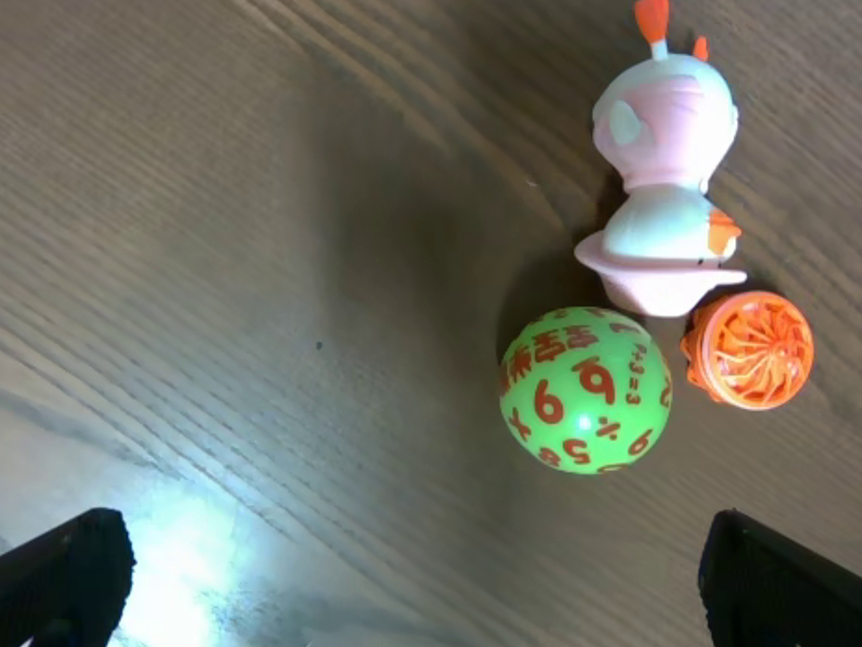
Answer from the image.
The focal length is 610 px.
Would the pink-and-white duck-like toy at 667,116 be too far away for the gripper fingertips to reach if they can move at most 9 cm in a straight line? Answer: yes
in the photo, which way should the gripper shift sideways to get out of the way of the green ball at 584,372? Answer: left
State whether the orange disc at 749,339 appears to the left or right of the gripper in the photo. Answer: right
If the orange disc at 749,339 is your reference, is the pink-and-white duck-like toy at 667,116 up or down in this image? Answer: up
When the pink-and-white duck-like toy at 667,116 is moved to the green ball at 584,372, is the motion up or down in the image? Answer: down
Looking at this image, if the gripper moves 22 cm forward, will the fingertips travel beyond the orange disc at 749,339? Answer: yes
